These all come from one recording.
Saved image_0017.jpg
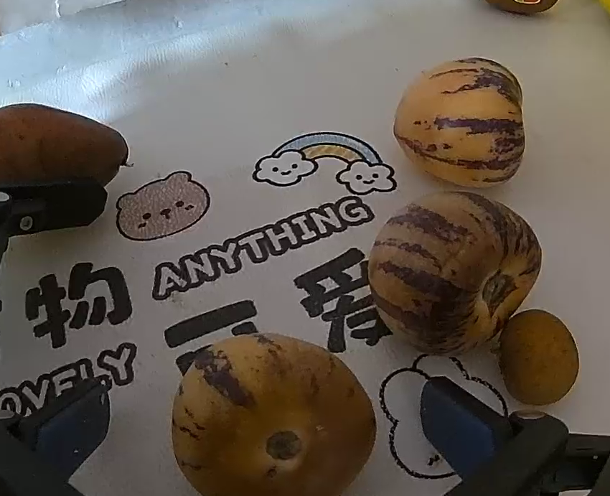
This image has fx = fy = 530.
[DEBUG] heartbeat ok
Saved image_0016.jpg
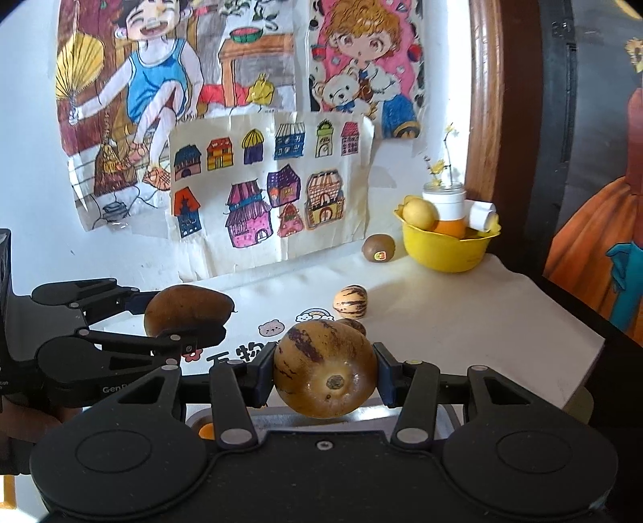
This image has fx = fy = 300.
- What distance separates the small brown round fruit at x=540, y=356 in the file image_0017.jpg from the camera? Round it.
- Depth: 6 in.
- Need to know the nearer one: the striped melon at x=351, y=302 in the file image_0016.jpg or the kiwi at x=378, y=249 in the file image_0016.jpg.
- The striped melon, it seems.
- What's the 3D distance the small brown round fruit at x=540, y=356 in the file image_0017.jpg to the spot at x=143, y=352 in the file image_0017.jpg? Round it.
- Close to 5 in.
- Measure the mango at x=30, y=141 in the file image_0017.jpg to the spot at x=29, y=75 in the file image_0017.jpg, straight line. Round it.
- approx 5 in
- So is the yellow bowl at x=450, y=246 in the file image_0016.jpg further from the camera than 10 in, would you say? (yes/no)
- Yes.
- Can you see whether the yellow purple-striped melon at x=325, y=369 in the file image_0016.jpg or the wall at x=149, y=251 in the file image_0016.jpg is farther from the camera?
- The wall is deeper.
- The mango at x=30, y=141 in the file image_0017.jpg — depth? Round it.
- I'd say 7 in.
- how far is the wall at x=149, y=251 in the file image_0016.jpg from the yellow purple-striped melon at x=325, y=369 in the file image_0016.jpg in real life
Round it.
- The distance is about 17 in.
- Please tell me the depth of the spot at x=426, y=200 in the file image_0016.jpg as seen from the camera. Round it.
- 20 in or so.
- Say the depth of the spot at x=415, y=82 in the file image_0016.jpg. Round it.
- Roughly 19 in.
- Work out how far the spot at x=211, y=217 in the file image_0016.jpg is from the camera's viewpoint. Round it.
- 18 in.
